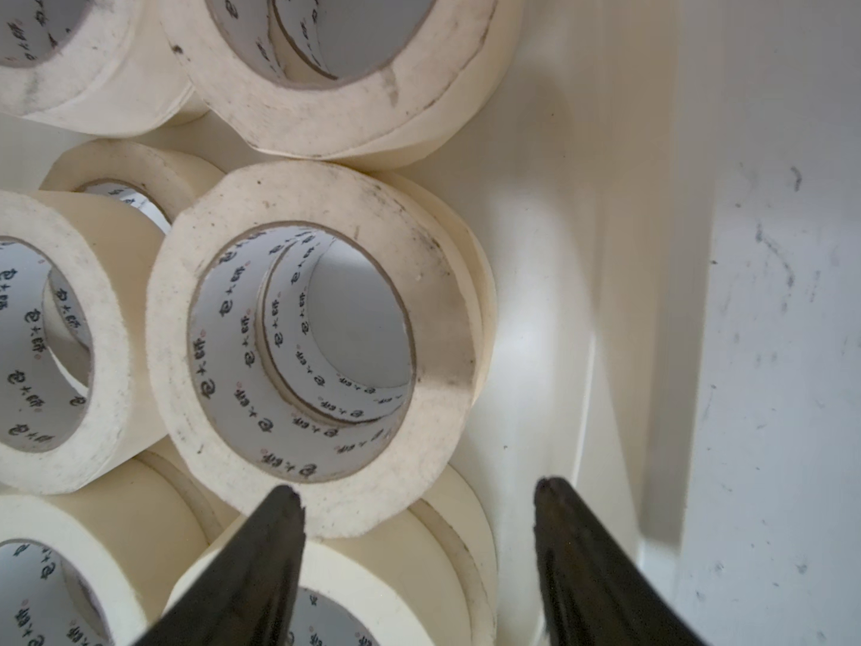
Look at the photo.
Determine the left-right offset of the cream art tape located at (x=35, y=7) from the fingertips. 16.7 cm to the left
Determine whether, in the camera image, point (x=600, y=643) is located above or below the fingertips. Below
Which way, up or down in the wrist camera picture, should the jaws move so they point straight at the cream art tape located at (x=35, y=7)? Up
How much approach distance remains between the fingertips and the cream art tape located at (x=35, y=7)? 14.5 cm
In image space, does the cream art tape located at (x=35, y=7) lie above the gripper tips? Yes
